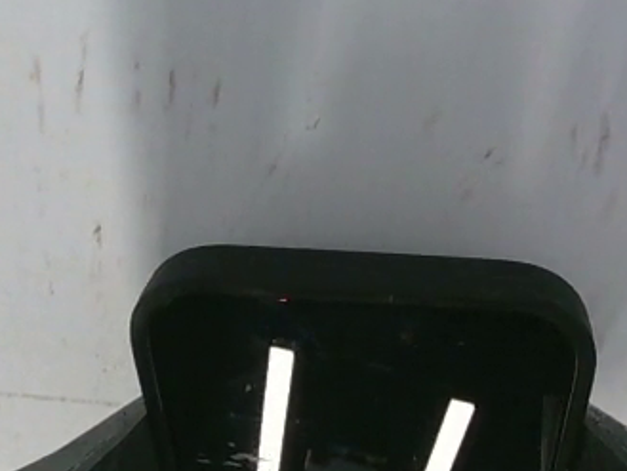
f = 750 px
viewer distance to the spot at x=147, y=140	13 cm
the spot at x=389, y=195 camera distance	13 cm
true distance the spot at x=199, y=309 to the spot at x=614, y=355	8 cm
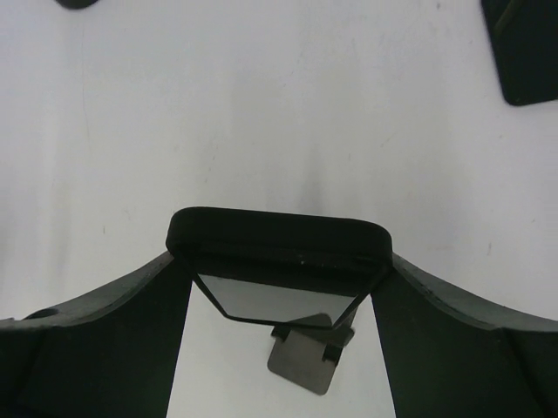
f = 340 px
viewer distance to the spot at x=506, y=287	34 cm
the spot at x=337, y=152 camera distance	40 cm
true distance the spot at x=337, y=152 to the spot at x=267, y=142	9 cm
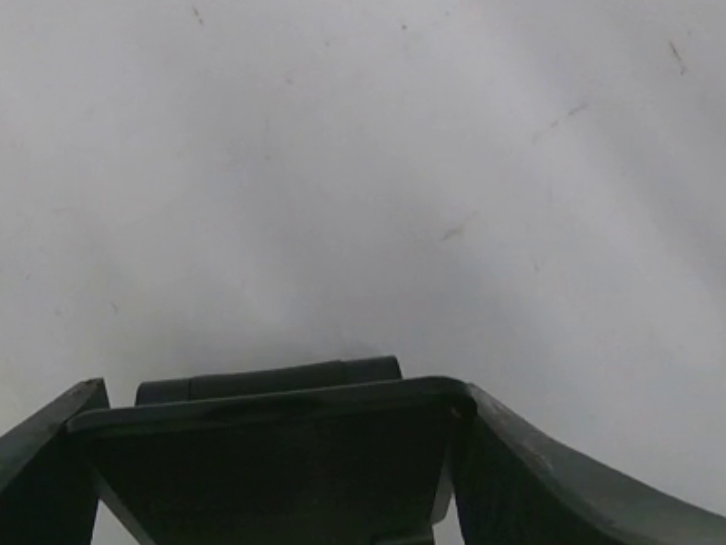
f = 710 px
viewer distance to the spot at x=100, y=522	22 cm
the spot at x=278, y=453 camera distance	13 cm
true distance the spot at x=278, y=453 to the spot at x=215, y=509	3 cm
